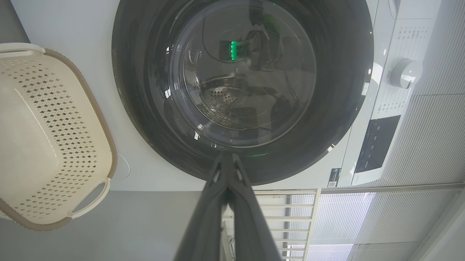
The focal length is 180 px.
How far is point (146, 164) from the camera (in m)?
0.491
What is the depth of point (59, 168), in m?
0.422
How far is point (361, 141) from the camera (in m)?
0.434
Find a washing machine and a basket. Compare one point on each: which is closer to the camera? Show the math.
Washing machine: at (273, 82), depth ≈ 37.6 cm
Basket: at (59, 149), depth ≈ 42.3 cm
Comparison: 37.6 < 42.3
Closer to the camera: washing machine
